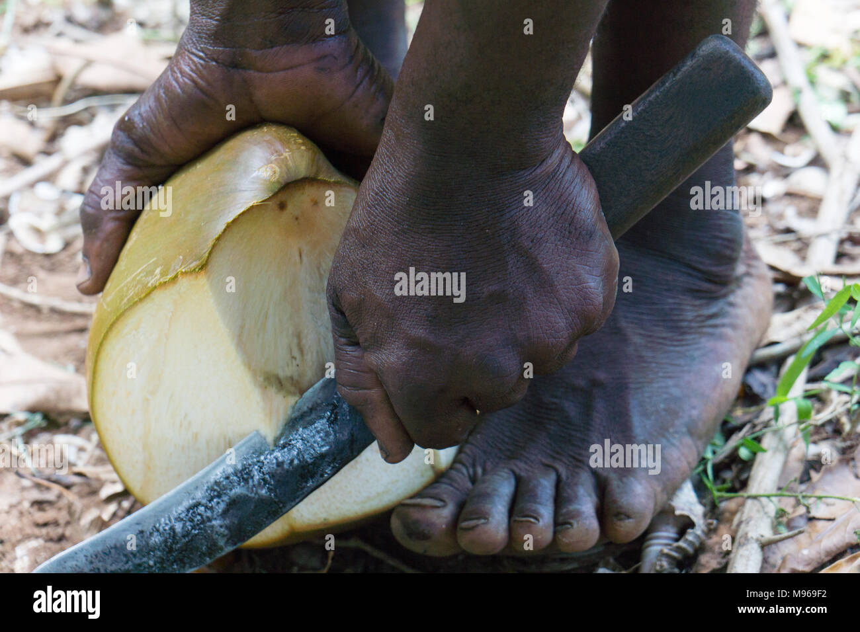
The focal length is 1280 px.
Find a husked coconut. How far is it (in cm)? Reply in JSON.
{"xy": [231, 326], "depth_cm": 55.2}
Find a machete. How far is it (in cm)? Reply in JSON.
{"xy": [340, 428], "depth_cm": 50.8}
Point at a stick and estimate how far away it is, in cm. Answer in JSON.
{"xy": [765, 485], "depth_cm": 58.3}
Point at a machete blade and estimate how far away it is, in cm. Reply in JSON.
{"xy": [227, 494], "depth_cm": 51.1}
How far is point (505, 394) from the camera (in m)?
0.481
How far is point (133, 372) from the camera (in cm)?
55.9
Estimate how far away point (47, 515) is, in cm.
61.1
